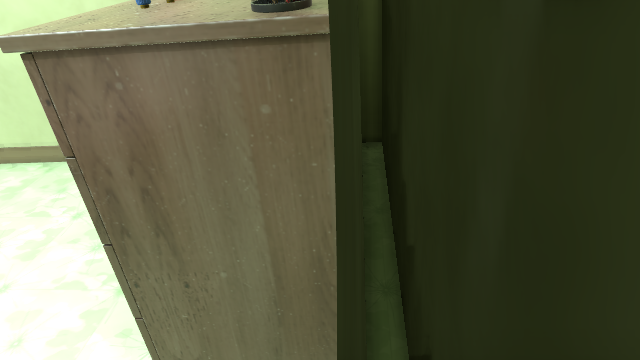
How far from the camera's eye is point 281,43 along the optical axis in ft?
1.676

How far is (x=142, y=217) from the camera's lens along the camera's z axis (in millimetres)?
668

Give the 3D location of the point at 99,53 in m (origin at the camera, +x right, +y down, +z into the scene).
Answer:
(-0.288, -0.165, 0.535)

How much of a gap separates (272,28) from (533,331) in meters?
0.411

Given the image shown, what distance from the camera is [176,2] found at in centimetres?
72.4

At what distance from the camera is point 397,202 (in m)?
1.196

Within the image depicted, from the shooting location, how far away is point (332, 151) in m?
0.581

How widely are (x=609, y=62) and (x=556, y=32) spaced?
0.168ft

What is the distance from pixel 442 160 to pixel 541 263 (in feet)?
0.944

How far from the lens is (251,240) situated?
2.215 feet

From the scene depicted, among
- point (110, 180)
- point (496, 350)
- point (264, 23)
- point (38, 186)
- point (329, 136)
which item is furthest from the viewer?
point (38, 186)

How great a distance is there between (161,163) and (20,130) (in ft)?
6.256

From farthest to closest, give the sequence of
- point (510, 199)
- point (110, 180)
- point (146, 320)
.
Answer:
1. point (146, 320)
2. point (110, 180)
3. point (510, 199)

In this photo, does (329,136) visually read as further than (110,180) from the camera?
No

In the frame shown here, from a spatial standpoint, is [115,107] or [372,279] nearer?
[115,107]

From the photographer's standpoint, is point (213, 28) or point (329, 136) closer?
point (213, 28)

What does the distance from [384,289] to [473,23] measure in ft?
3.075

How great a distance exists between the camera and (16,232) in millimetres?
1571

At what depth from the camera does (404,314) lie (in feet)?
3.497

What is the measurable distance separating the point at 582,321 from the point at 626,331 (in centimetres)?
3.3

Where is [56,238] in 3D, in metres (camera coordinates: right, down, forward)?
(-0.975, 0.217, 1.517)

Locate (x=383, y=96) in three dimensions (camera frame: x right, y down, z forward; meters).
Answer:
(0.278, -0.365, 1.792)

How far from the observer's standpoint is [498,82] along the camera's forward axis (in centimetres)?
29.4
